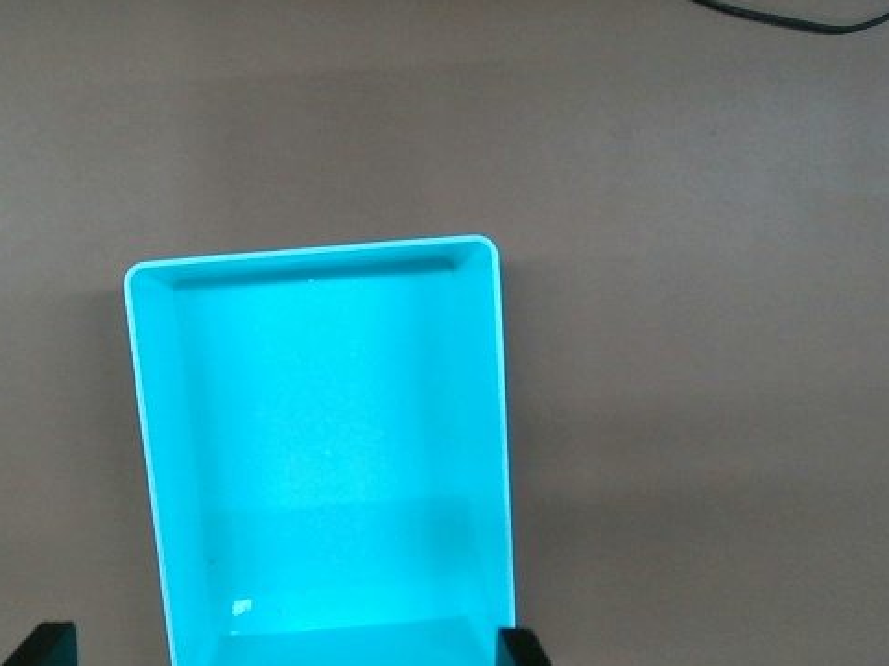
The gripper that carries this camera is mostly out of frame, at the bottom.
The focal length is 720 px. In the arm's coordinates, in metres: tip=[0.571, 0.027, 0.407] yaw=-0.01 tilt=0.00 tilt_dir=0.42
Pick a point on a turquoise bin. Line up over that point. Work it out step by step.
Turquoise bin: pixel (321, 384)
Spot straight below the gripper: (319, 400)
Error right in the image ≈ 0.001 m
Error up in the image ≈ 0.013 m
Image right, in the arm's axes = (cos(yaw), sin(yaw)) = (cos(-0.01), sin(-0.01)) = (1.000, -0.010)
Image up, in the arm's axes = (-sin(yaw), cos(yaw)) = (0.010, 1.000)
Move = error right × image right + error up × image up = 0.001 × (1.000, -0.010) + 0.013 × (0.010, 1.000) = (0.001, 0.013) m
New position = tip + move = (0.571, 0.027) + (0.001, 0.013) = (0.572, 0.040) m
Length of the move = √(0.001² + 0.013²) = 0.013 m
Lined up already (within 0.02 m)? 0.013 < 0.02, so yes
